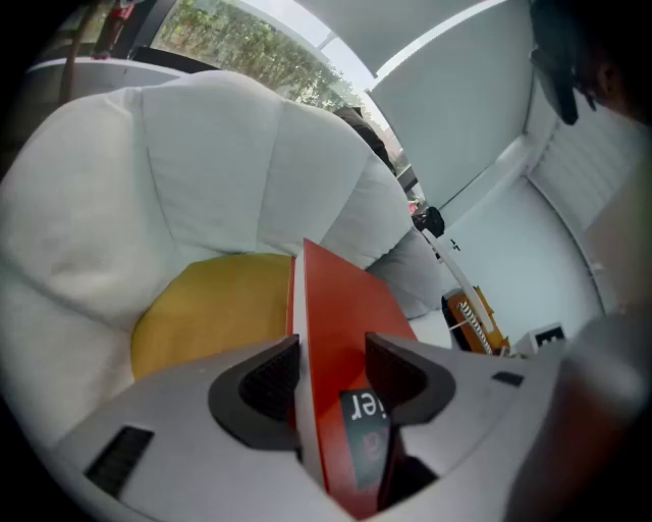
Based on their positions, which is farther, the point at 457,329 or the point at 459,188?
the point at 457,329

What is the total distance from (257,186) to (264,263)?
136 mm

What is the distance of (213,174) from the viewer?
0.173 meters

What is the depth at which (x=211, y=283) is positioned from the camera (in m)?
0.170

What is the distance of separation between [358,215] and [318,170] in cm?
13.6

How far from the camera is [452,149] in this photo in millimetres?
821

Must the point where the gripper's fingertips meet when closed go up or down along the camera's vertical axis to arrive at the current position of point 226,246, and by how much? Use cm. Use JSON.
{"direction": "up", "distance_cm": 7.9}

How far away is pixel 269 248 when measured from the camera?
11.44 inches

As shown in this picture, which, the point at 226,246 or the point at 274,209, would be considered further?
the point at 274,209

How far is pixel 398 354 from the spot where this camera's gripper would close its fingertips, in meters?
0.055

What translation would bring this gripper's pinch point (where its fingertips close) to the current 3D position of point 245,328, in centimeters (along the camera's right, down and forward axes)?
(-10.7, 2.5, 5.1)

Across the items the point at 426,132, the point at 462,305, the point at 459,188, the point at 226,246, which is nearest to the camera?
the point at 226,246

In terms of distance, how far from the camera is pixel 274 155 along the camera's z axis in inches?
9.25

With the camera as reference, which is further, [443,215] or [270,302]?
[443,215]

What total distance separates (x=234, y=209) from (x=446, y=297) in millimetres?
3109

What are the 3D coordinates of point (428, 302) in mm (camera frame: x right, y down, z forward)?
(284, 113, 386)

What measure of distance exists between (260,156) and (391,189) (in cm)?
32.7

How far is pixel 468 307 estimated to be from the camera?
170.4 centimetres

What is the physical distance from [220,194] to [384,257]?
38.5 centimetres

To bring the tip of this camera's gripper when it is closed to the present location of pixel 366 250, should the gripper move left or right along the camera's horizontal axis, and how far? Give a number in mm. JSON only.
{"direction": "right", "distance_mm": 86}

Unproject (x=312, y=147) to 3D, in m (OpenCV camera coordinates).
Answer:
(-0.033, -0.231, 0.264)

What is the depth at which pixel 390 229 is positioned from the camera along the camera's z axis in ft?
1.267

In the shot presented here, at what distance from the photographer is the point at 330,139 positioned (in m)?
0.277

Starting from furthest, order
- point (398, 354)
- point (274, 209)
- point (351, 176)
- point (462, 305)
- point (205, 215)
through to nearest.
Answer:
point (462, 305), point (351, 176), point (274, 209), point (205, 215), point (398, 354)

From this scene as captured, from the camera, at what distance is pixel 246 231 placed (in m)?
0.245

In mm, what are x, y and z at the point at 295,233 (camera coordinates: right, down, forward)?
(-68, -59, 310)

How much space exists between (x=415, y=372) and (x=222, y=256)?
261mm
